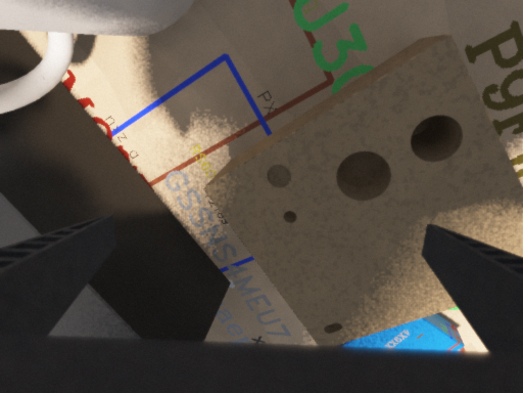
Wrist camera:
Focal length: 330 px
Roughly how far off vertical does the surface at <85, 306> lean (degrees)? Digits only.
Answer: 90
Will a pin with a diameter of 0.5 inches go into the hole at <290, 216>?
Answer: nope
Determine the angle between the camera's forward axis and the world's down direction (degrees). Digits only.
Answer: 26
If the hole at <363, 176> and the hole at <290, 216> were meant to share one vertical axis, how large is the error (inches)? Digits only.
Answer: 1.3
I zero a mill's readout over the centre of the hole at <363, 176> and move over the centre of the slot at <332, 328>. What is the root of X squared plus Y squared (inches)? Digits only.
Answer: 3.1
